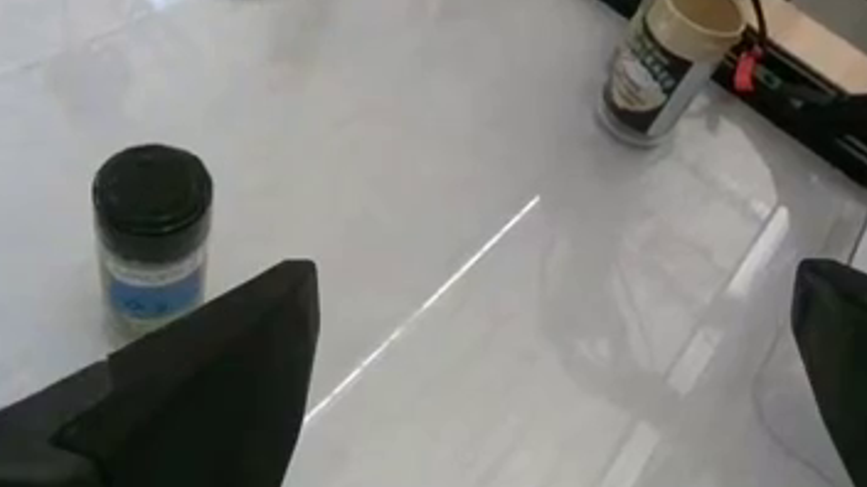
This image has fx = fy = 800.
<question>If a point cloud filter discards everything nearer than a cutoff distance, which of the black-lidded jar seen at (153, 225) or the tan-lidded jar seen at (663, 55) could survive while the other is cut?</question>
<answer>The tan-lidded jar</answer>
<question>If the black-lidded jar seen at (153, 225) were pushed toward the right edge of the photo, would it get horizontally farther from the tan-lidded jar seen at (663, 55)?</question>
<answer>No</answer>
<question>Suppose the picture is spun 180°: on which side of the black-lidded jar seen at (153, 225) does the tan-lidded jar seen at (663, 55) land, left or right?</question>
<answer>Left</answer>
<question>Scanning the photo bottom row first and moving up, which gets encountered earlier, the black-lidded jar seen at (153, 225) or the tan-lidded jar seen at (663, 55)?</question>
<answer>The black-lidded jar</answer>
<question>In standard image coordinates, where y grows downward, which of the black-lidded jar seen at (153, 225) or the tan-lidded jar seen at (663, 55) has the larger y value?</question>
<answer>The black-lidded jar</answer>
